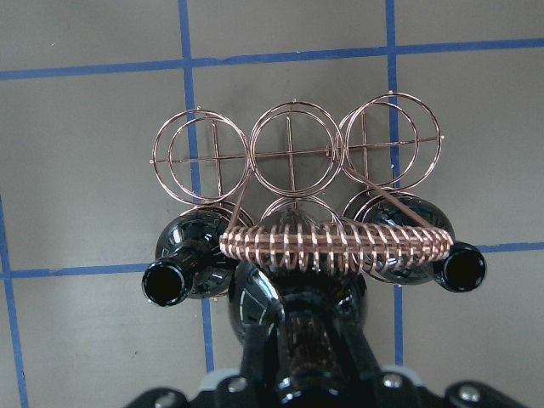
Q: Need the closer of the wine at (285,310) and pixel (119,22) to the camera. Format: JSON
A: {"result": "wine at (285,310)"}
